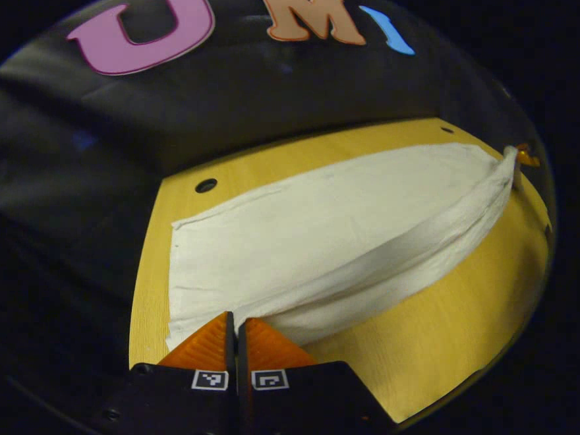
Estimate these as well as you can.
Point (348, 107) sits 567 millimetres from the camera.
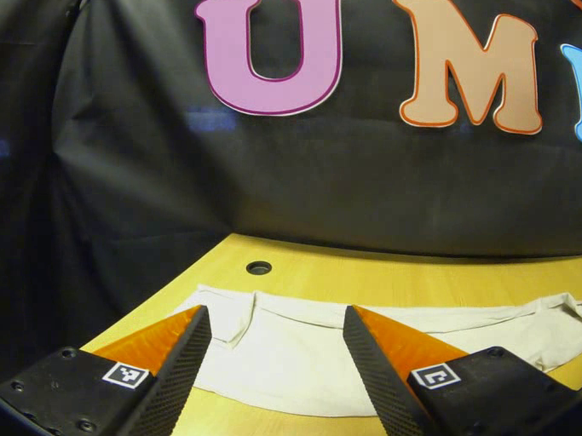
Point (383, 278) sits 518 millimetres from the camera.
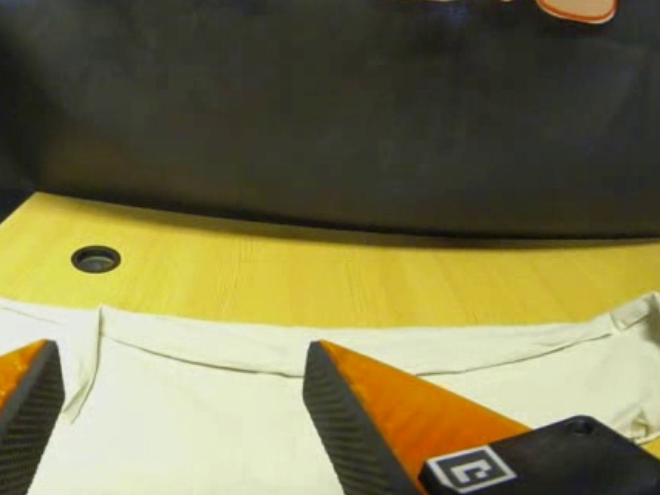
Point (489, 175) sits 578 millimetres from the camera.
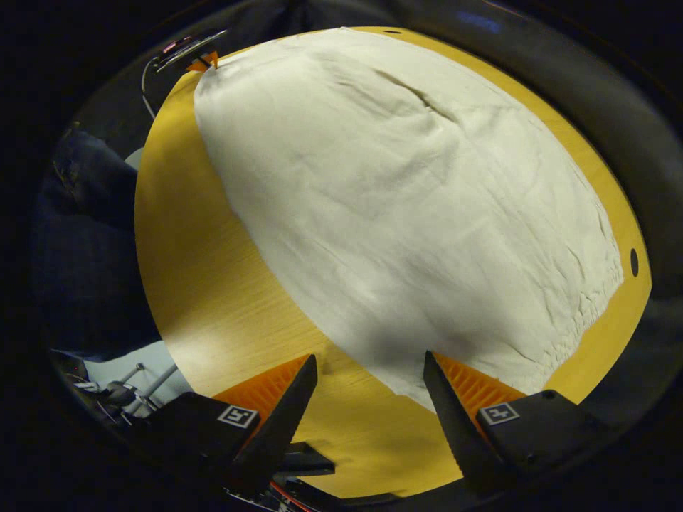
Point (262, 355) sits 160 millimetres from the camera.
